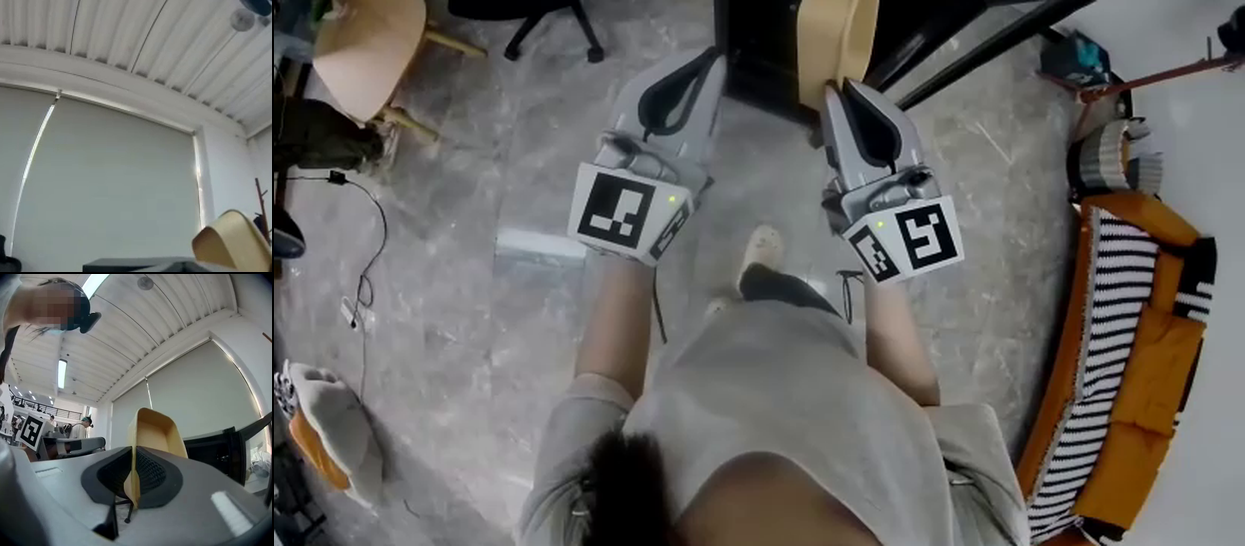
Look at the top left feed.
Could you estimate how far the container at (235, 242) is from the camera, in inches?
~4.8 in
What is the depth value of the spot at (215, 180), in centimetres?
~162.2 cm
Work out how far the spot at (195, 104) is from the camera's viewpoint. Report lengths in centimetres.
~217.3 cm
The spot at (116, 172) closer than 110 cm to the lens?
no
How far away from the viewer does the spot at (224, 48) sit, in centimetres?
~159.6 cm
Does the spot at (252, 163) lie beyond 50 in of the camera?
yes
